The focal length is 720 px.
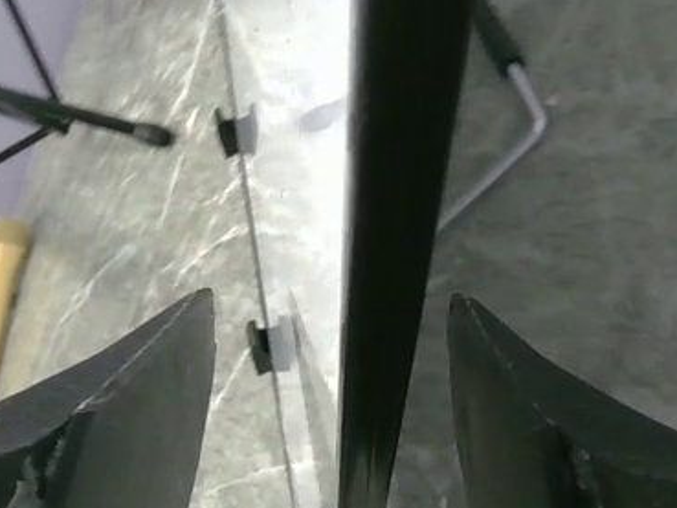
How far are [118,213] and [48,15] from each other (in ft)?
1.593

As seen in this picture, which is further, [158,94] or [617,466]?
[158,94]

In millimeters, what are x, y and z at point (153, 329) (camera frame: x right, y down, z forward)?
(-31, 12, 121)

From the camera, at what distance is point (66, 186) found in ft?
2.537

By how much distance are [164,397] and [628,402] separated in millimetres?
155

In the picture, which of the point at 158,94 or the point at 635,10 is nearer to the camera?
the point at 635,10

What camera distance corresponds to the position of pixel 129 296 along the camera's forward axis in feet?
1.803

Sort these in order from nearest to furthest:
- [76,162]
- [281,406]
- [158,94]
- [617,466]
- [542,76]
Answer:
[617,466]
[542,76]
[281,406]
[158,94]
[76,162]

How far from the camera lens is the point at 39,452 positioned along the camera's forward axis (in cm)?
7.3

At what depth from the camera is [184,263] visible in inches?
19.04

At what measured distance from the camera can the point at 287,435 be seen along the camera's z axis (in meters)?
0.344

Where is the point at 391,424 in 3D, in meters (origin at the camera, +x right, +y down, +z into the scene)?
(0.005, 0.017, 0.071)

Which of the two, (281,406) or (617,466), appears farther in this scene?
(281,406)

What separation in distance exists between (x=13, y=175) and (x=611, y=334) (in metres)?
0.915

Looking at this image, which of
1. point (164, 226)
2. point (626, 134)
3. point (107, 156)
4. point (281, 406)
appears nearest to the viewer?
point (626, 134)

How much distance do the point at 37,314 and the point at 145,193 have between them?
0.244 meters

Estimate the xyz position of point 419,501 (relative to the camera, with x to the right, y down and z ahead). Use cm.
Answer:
(3.0, 9.1, 26.9)

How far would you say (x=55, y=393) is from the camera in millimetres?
94

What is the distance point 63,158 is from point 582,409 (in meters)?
0.808

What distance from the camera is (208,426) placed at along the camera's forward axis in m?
0.405

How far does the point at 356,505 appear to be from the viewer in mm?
84

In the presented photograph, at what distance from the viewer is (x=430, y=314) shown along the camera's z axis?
0.290 meters

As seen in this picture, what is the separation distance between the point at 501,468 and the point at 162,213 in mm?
470
